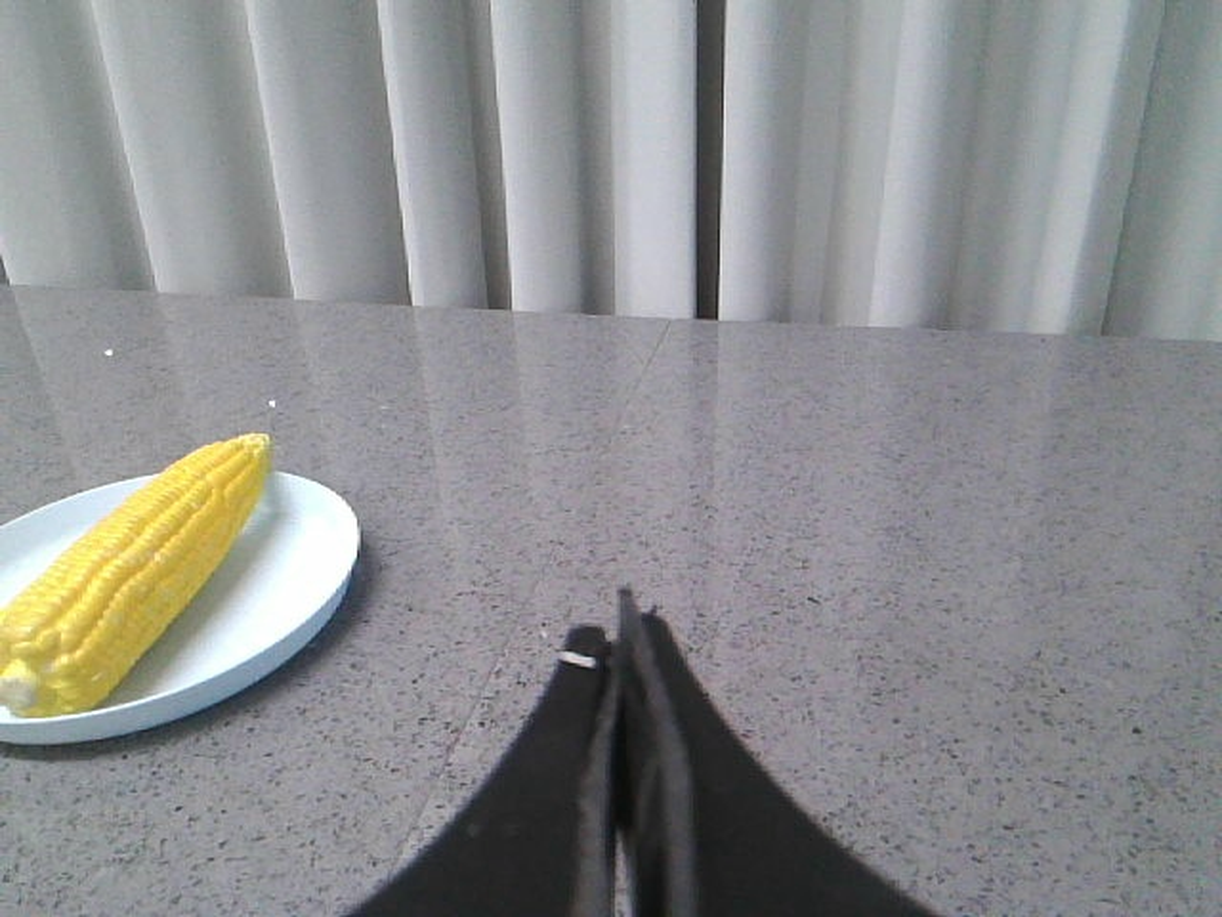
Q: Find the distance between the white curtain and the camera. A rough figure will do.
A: The depth of the white curtain is 0.67 metres.
